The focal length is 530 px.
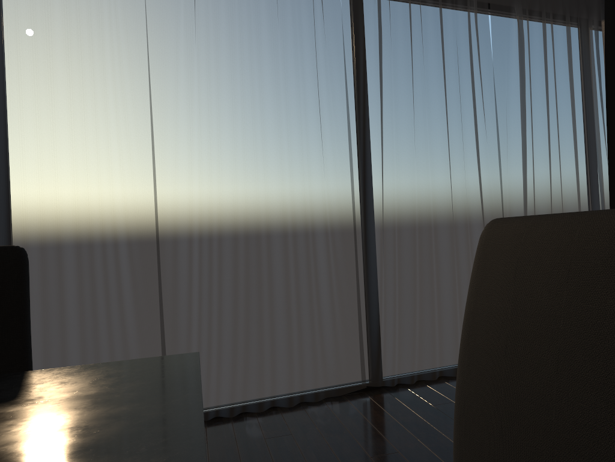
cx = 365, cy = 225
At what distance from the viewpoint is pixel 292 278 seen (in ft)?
9.77

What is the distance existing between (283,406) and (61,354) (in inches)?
45.1

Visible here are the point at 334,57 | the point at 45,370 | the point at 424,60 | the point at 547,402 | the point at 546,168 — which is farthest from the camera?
the point at 546,168

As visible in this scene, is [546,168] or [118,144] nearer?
[118,144]

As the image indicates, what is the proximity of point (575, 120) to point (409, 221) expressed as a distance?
1552 mm

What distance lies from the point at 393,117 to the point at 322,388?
168cm

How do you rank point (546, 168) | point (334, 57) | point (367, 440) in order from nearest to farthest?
point (367, 440) < point (334, 57) < point (546, 168)

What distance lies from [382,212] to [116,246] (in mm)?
1461

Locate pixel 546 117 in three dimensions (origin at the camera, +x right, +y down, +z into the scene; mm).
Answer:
(1276, -762, 3731)

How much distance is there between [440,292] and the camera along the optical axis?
341 centimetres

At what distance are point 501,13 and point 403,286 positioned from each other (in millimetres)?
1998

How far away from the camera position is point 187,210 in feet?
8.96

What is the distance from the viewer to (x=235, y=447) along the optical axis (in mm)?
2425

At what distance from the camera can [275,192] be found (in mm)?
2958

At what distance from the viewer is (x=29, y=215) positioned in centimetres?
248

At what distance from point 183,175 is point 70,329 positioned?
3.01 feet

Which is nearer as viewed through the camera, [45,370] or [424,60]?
[45,370]

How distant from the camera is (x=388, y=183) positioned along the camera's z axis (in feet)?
10.7

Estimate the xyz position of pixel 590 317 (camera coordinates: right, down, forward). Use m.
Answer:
(0.23, 0.09, 0.53)

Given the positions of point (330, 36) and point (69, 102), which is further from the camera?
point (330, 36)

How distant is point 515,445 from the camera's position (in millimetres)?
618

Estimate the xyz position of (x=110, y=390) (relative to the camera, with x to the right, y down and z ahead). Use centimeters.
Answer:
(-34, 22, 70)

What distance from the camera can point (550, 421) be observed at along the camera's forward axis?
0.56 meters
